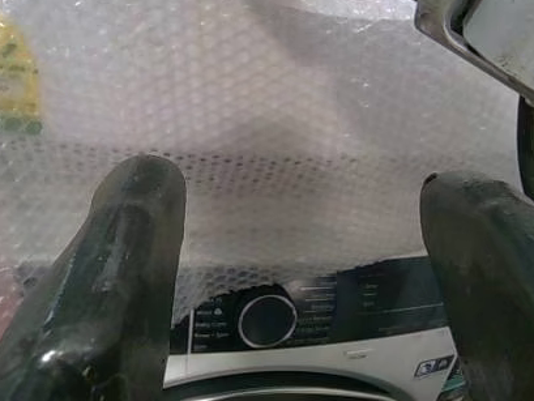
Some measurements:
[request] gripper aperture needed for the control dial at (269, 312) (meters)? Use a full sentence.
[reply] The control dial at (269, 312) has a width of 0.049m.
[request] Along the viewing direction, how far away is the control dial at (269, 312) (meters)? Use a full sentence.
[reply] The range from the camera to the control dial at (269, 312) is 0.424m.
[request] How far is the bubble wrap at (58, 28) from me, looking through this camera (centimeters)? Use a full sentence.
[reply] The depth of the bubble wrap at (58, 28) is 24.9cm.
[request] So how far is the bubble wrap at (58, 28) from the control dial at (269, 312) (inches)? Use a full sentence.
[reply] The 3D distance between the bubble wrap at (58, 28) and the control dial at (269, 312) comes to 11.1in.
